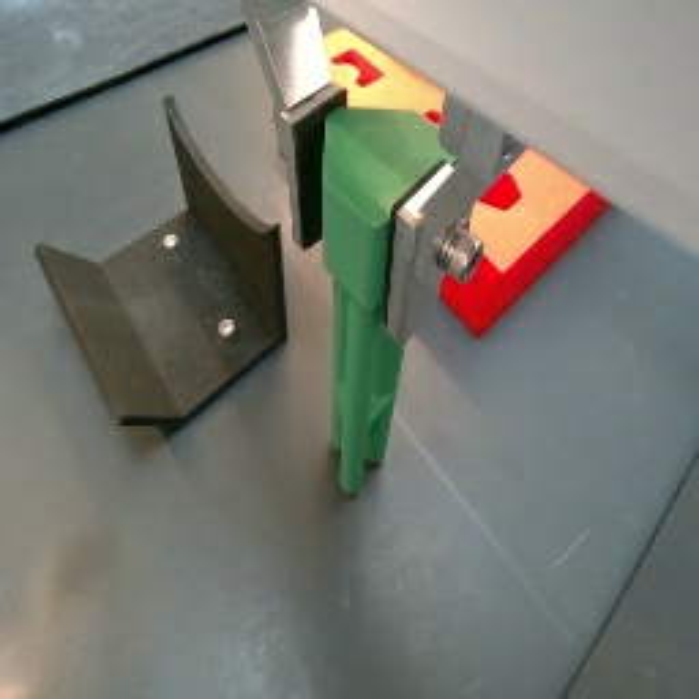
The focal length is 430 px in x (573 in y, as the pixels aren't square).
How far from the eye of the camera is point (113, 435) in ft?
0.809

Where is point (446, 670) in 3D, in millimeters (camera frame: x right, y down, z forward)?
(50, 115, 201)

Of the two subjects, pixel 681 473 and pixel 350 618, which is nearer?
pixel 350 618

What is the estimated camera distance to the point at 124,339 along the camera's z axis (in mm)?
256

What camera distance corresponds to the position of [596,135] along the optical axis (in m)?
0.063

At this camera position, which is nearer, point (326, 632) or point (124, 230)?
point (326, 632)

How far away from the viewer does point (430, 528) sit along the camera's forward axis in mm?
231

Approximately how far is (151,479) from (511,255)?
0.756ft

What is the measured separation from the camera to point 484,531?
0.231m

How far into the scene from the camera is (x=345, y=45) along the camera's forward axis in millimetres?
359

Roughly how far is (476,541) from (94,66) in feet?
1.442

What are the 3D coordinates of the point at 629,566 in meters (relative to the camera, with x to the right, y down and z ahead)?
(0.154, 0.087, 0.226)

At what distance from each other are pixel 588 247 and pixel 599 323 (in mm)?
59

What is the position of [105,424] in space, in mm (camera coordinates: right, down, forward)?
(-139, 33, 249)

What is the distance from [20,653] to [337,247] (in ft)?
0.677

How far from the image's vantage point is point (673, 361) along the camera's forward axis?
0.945 feet

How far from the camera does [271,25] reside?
4.79 inches

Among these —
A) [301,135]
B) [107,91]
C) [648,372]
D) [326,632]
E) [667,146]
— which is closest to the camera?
[667,146]

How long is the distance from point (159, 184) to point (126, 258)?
7.1 cm

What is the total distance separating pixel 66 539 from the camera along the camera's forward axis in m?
0.220

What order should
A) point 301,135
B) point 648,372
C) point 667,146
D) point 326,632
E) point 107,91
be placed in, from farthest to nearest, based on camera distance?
point 107,91 > point 648,372 > point 326,632 > point 301,135 > point 667,146

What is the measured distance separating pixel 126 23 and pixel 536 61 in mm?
458

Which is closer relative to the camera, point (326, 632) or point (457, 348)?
point (326, 632)
